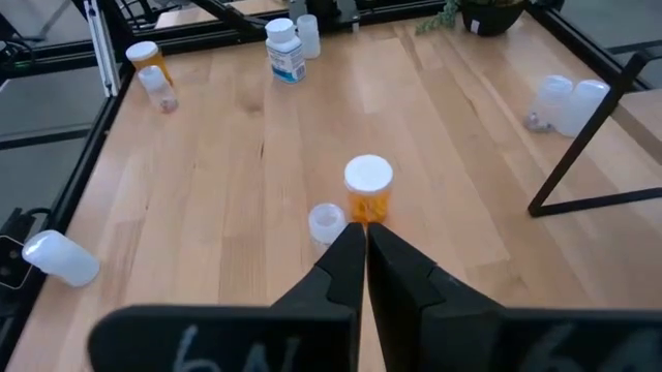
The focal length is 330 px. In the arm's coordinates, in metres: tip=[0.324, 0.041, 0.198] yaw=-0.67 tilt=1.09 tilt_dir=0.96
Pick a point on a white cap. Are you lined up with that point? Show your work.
White cap: at (367, 188)
Spot straight below the gripper: below the image
Error right in the image ≈ 0.008 m
Error up in the image ≈ 0.138 m
Image right, in the arm's axes = (cos(yaw), sin(yaw)) = (cos(-0.67), sin(-0.67)) = (0.784, -0.621)
Image up, in the arm's axes = (-sin(yaw), cos(yaw)) = (0.621, 0.784)
Move = error right × image right + error up × image up = 0.008 × (0.784, -0.621) + 0.138 × (0.621, 0.784) = (0.092, 0.103) m
Target = tip + move = (0.324, 0.041) + (0.092, 0.103) = (0.416, 0.144) m
Distance to move = √(0.092² + 0.103²) = 0.138 m
Lined up (within 0.02 m)? 0.138 ≥ 0.02, so no
